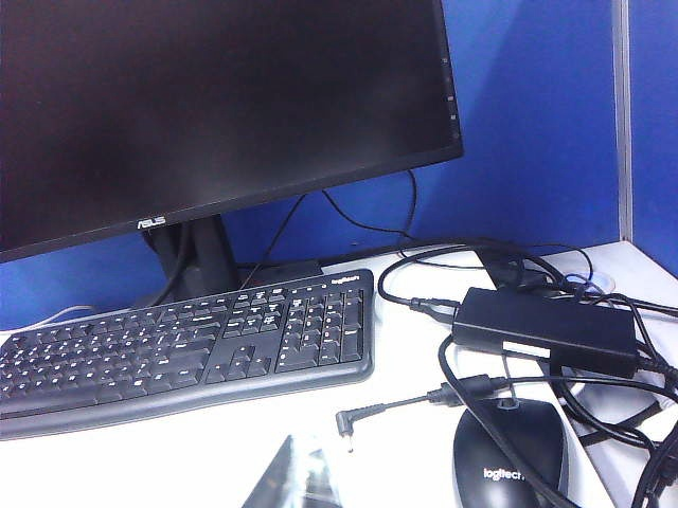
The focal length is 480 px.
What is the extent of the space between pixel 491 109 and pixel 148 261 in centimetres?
48.6

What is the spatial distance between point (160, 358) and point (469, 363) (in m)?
0.287

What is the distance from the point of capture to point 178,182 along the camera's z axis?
18.45 inches

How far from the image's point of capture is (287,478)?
0.083 metres

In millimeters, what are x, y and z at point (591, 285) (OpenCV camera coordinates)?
(280, 37, 549)

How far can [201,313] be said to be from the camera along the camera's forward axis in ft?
1.692

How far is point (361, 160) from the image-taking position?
1.501 ft

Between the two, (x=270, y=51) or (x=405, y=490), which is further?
(x=270, y=51)

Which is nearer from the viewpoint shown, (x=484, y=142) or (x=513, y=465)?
(x=513, y=465)

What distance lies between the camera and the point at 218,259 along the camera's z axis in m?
0.550

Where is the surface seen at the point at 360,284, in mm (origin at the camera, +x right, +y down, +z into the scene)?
(16, 33, 502)

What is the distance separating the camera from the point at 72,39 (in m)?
0.415

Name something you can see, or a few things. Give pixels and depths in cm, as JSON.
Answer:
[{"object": "black mouse", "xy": [484, 450], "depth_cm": 26.9}, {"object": "power adapter", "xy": [545, 328], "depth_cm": 37.6}]

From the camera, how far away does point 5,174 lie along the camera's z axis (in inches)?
18.30

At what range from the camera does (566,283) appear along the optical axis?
0.541 meters

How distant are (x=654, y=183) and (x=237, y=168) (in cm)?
46.0

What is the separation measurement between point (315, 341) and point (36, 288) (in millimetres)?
478

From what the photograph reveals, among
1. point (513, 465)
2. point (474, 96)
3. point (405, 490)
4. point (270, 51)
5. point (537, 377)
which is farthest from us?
point (474, 96)
